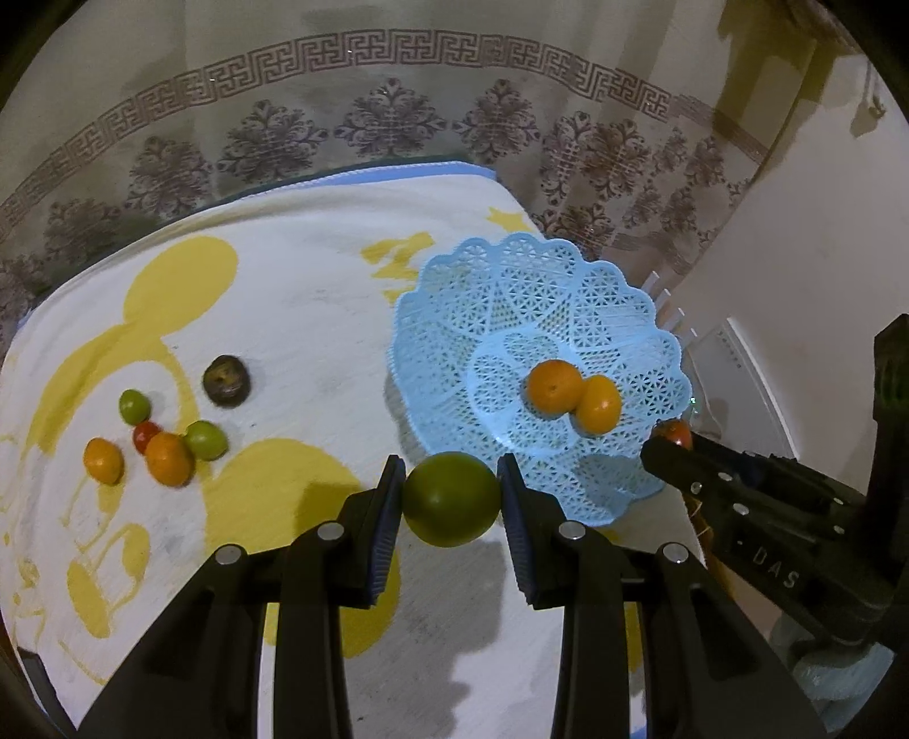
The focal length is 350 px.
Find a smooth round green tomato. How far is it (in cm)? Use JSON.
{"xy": [453, 496], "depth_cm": 10.1}
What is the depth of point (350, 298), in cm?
27.3
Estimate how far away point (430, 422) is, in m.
0.20
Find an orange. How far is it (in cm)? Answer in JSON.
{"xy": [554, 383], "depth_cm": 22.6}
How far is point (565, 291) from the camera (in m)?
0.28
